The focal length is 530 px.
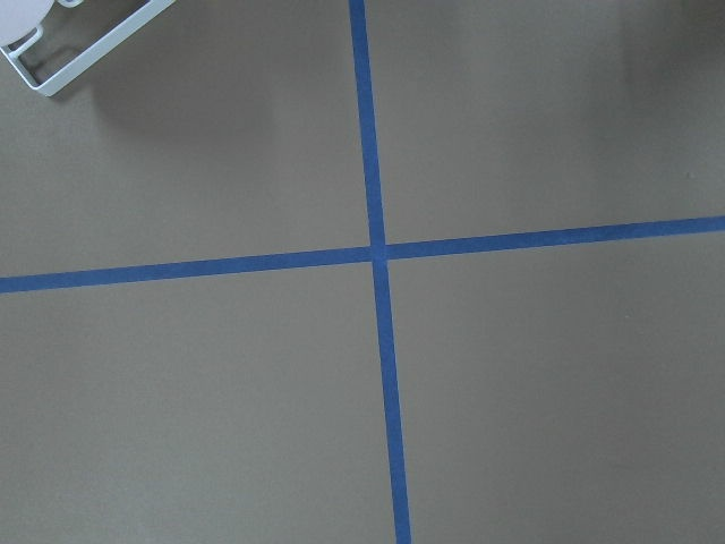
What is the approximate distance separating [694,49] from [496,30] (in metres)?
0.129

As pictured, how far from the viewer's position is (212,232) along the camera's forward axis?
340 millimetres

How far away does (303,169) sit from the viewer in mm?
339

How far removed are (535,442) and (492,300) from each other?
0.097 metres

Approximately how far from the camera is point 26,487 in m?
0.344

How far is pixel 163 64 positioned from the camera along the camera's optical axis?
0.338 meters

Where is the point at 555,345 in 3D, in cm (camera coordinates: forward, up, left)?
(34.2, -4.5, -12.5)

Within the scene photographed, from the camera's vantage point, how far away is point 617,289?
1.120 feet

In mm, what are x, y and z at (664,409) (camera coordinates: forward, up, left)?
(343, -88, -197)

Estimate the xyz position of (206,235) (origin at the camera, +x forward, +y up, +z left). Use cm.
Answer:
(34.0, 2.6, 10.1)

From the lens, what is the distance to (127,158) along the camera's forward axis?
33.9cm

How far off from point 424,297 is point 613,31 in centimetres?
21.0

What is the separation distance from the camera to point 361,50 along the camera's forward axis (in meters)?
0.338

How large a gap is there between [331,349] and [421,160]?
0.136 metres

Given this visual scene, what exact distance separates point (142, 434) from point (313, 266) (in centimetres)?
15.6

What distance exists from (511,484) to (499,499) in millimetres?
13

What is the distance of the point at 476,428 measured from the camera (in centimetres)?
34.3

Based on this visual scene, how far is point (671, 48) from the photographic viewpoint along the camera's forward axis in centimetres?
33.8
